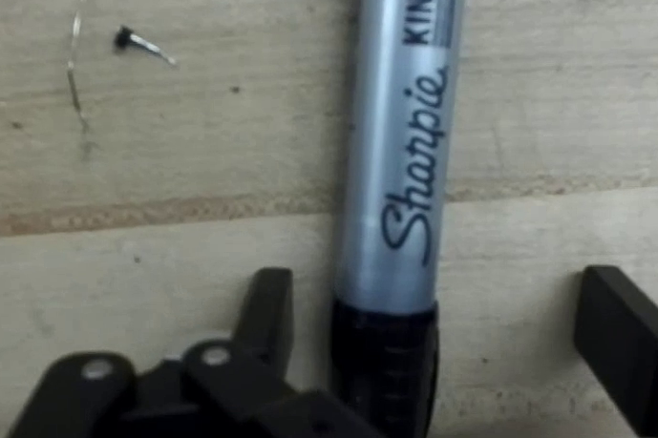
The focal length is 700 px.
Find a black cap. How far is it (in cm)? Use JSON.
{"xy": [384, 344], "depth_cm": 14.4}
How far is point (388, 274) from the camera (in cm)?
14.1
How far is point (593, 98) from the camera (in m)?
0.156
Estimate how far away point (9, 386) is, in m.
0.163
